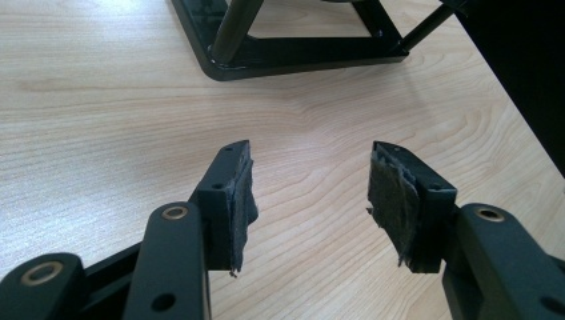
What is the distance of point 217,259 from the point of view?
0.08 meters

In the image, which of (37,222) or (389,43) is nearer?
(37,222)

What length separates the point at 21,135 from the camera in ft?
0.45

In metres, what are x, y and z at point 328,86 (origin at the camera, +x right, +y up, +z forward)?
(0.042, 0.069, 0.268)

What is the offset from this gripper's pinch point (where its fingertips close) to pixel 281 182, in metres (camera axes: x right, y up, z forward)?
(-0.010, -0.013, 0.089)

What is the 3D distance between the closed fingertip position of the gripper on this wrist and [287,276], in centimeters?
9.4

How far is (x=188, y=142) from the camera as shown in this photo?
178mm

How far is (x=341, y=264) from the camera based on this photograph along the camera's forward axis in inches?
7.78

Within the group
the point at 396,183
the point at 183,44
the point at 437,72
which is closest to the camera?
the point at 396,183

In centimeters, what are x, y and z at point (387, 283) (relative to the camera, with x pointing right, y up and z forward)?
(7.6, -9.0, 21.0)

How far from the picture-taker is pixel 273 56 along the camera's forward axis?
0.761 ft

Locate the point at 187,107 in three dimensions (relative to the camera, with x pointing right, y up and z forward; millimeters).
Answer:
(-62, 34, 187)

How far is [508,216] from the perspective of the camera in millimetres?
68

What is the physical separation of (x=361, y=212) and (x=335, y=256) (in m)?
0.05

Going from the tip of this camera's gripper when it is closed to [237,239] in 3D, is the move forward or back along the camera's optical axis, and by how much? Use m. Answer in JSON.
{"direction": "back", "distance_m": 0.028}

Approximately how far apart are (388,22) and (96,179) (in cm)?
35.5

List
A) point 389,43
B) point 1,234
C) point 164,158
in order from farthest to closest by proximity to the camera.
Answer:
point 389,43, point 164,158, point 1,234

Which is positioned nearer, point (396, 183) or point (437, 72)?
point (396, 183)

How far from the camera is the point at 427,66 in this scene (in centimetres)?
39.0

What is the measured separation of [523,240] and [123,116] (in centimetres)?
18.1

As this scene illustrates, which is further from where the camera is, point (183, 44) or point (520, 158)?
point (520, 158)

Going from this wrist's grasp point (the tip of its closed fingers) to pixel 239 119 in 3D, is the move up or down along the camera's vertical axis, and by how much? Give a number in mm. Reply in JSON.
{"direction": "up", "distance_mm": 31}

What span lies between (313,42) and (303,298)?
213 mm

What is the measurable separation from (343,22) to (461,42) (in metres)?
0.30

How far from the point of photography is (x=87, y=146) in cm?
15.0

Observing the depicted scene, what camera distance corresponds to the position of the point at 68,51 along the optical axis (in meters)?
0.16

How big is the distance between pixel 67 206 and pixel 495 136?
49.0cm
